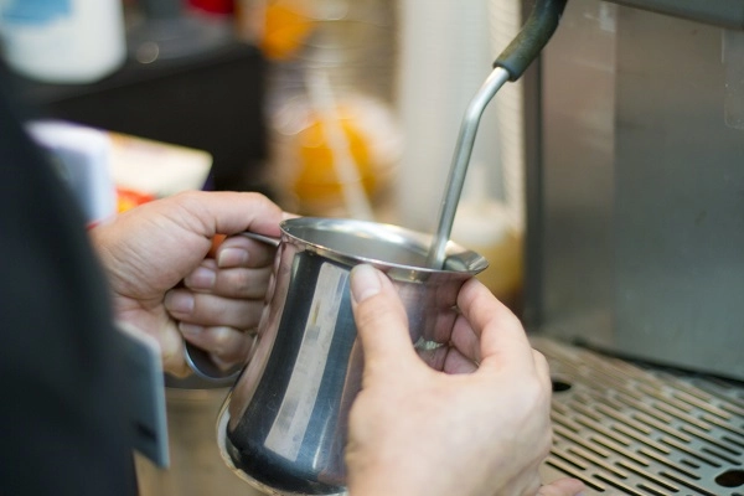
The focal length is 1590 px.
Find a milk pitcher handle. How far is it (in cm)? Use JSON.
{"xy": [203, 357], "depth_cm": 77.2}
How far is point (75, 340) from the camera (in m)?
0.49
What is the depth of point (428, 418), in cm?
57.6
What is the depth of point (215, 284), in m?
0.74
